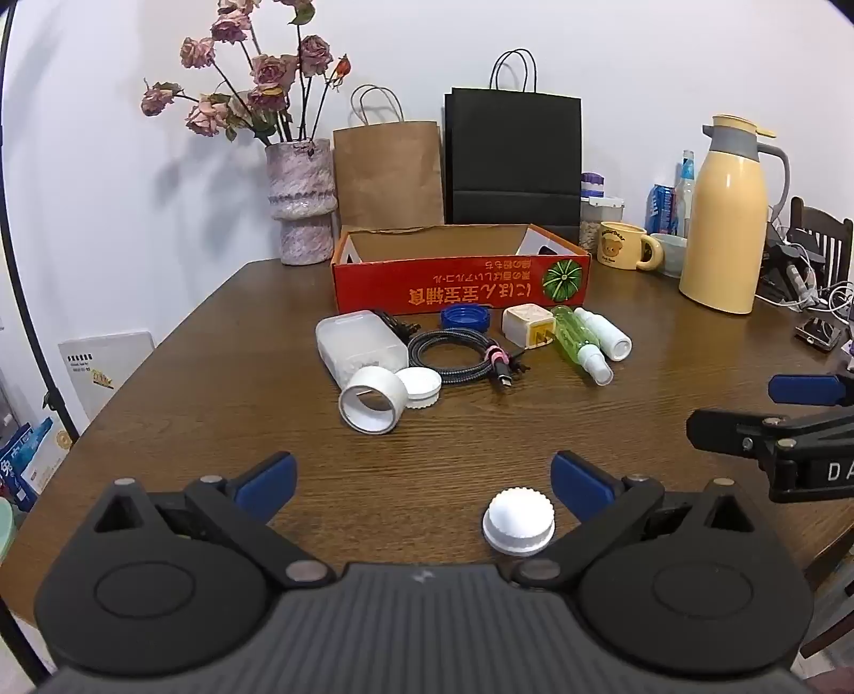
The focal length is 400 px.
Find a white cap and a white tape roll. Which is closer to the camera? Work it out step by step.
White cap: at (520, 514), depth: about 20.1 cm
White tape roll: at (372, 379), depth: about 28.0 cm
Depths: 20.1 < 28.0
Answer: white cap
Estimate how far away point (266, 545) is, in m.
0.065
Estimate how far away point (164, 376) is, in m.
0.375
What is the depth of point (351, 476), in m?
0.254
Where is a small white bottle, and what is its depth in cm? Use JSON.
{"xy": [615, 343], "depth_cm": 36.5}
